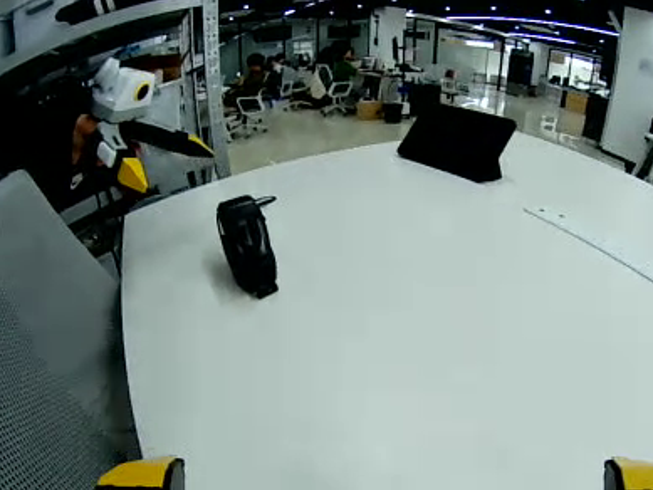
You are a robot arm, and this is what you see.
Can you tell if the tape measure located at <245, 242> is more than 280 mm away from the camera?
Yes
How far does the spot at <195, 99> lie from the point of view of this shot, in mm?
Estimated at 1534 mm.
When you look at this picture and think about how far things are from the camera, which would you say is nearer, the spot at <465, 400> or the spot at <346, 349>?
The spot at <465, 400> is closer to the camera.
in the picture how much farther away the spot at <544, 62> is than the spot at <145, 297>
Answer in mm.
4533 mm.
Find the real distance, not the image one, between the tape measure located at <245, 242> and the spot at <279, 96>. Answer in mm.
It comes to 5669 mm.
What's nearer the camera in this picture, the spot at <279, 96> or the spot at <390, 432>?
That's the spot at <390, 432>.
